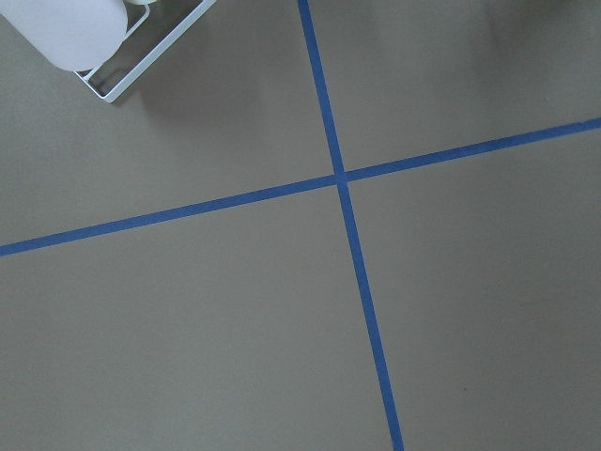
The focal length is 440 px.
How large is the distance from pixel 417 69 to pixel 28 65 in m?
0.39

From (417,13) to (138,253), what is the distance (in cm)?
36.0

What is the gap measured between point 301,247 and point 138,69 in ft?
0.77

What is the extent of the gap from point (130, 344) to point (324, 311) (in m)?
0.19

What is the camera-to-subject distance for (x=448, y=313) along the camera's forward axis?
418 millimetres

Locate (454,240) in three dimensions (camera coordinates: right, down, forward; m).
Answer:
(0.148, 0.012, 0.419)

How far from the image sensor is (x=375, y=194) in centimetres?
42.2

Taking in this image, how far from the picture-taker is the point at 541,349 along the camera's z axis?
1.357 feet

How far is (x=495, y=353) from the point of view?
415 mm

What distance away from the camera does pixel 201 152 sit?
429 mm

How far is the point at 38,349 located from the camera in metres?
0.43

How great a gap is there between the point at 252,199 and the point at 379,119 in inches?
5.77

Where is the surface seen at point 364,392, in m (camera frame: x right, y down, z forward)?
(0.062, 0.159, 0.420)

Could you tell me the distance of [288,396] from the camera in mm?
423

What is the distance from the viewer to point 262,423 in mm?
423

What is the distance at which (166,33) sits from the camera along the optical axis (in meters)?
0.43

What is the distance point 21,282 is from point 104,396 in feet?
0.46

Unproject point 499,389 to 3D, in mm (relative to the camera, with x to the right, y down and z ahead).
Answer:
(189, 155, 415)
